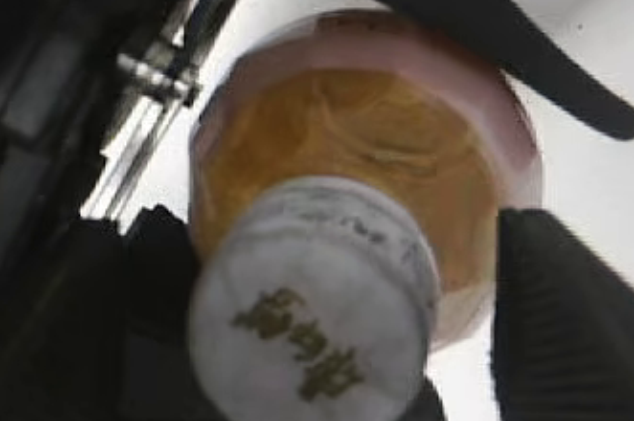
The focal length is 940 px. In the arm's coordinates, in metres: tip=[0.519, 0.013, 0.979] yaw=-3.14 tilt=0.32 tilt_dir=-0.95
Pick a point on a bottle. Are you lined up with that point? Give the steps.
Bottle: pixel (362, 152)
Where the gripper would land: (309, 285)
Gap right in the image ≈ 0.004 m
Gap up in the image ≈ 0.012 m
Image right, in the arm's axes = (cos(yaw), sin(yaw)) = (cos(-3.14), sin(-3.14)) = (-1.000, -0.002)
Image up, in the arm's axes = (-sin(yaw), cos(yaw)) = (0.002, -1.000)
Move = gap right * image right + gap up * image up = 0.004 * (-1.000, -0.002) + 0.012 * (0.002, -1.000) = (-0.004, -0.012) m
New position = tip + move = (0.519, 0.013) + (-0.004, -0.012) = (0.515, 0.001) m
Distance to move = sqrt((-0.004)^2 + (-0.012)^2) = 0.013 m
Lined up (within 0.02 m)? 0.013 < 0.02, so yes
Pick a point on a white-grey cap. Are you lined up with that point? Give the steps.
White-grey cap: pixel (317, 295)
Where the gripper would land: (309, 285)
Gap right in the image ≈ 0.004 m
Gap up in the image ≈ 0.005 m
Image right, in the arm's axes = (cos(yaw), sin(yaw)) = (cos(-3.14), sin(-3.14)) = (-1.000, -0.002)
Image up, in the arm's axes = (-sin(yaw), cos(yaw)) = (0.002, -1.000)
Move = gap right * image right + gap up * image up = 0.004 * (-1.000, -0.002) + 0.005 * (0.002, -1.000) = (-0.004, -0.005) m
New position = tip + move = (0.519, 0.013) + (-0.004, -0.005) = (0.515, 0.008) m
Distance to move = sqrt((-0.004)^2 + (-0.005)^2) = 0.006 m
Lined up (within 0.02 m)? 0.006 < 0.02, so yes
